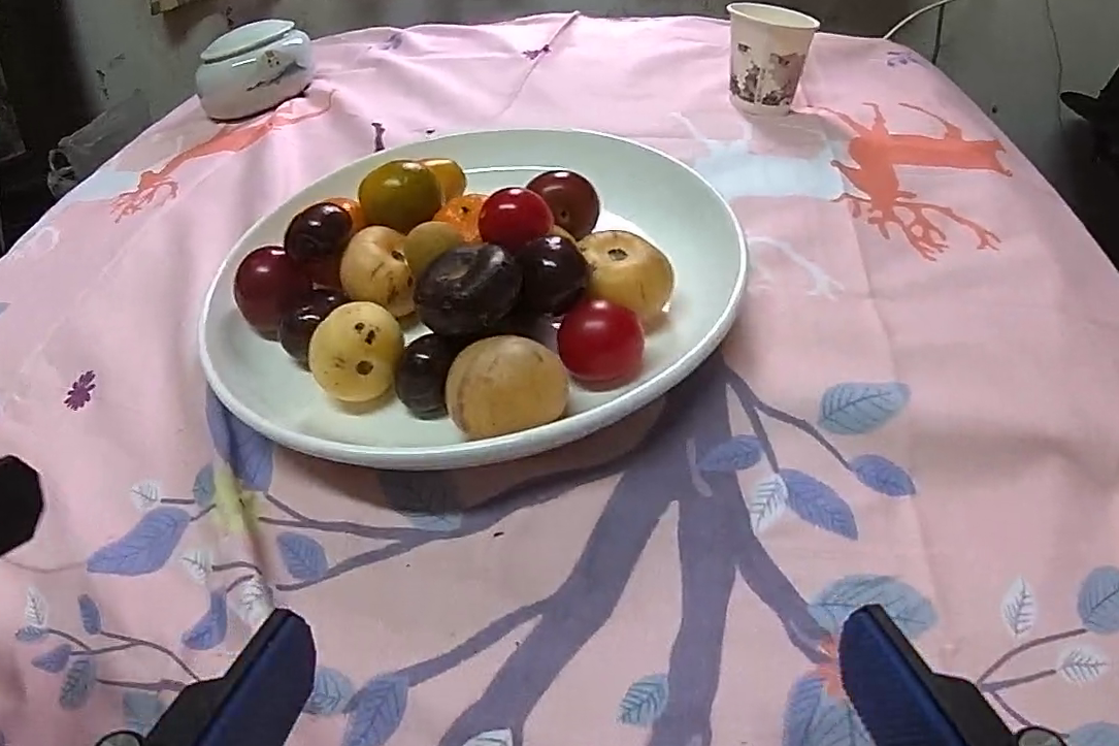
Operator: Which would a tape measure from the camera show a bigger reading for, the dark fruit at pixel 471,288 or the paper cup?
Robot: the paper cup
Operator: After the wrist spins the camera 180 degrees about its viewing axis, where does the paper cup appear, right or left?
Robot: left
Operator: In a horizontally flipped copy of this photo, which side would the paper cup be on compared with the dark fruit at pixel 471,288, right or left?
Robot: left
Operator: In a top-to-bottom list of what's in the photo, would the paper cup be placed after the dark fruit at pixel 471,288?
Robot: no
